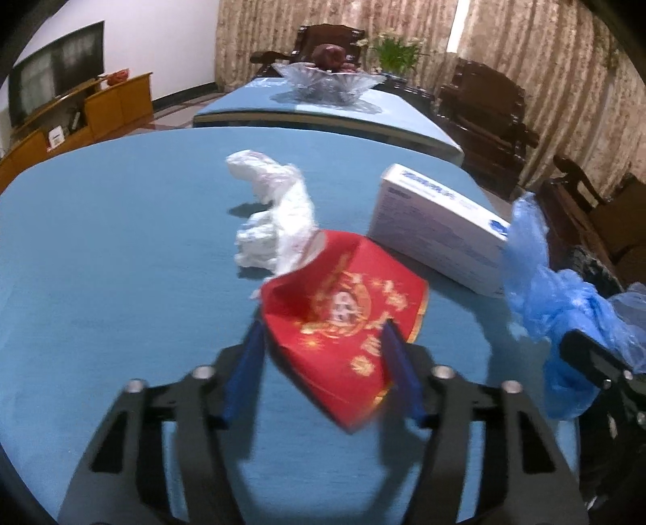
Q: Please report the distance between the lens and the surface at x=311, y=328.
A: Roughly 4.4 inches
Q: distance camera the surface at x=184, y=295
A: Roughly 5.4 inches
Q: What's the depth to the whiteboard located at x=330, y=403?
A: Not found
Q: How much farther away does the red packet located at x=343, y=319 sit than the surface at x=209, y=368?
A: Roughly 1.7 inches
